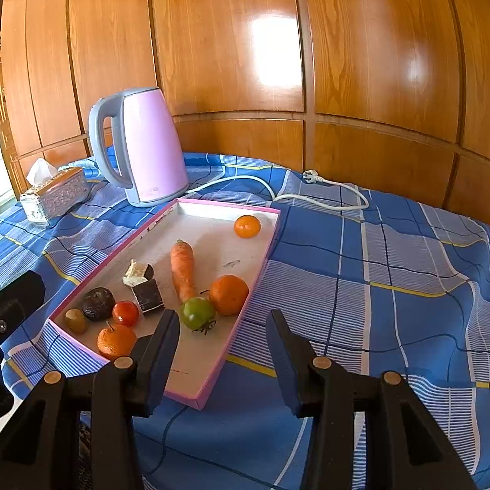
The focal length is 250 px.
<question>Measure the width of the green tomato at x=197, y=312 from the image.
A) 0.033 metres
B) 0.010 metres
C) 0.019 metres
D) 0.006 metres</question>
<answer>A</answer>
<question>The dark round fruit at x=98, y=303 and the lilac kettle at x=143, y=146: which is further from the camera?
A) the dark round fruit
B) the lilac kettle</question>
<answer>B</answer>
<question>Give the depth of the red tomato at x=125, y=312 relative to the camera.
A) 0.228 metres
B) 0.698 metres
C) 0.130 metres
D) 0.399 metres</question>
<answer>A</answer>
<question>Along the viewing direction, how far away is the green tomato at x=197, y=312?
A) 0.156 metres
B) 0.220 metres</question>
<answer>B</answer>
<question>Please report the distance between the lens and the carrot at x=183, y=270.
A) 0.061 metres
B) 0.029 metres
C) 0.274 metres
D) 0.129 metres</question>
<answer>C</answer>
